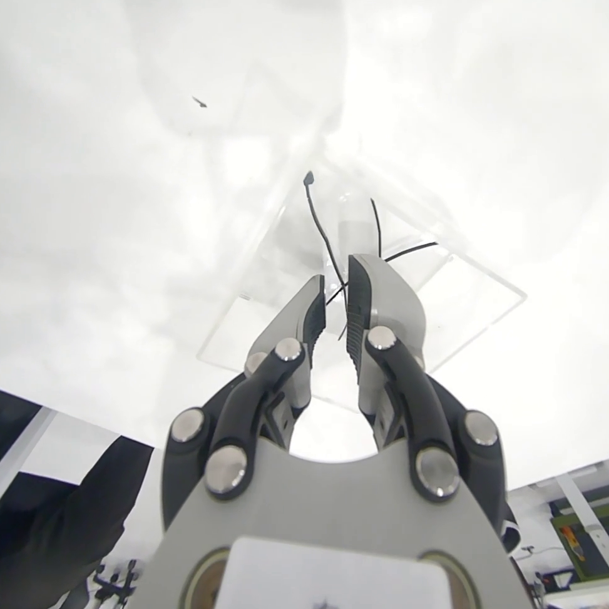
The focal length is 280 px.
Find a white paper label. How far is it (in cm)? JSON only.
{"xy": [271, 581], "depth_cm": 4.4}
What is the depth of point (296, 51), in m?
0.094
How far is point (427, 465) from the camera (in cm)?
5.6
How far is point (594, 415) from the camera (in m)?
0.235
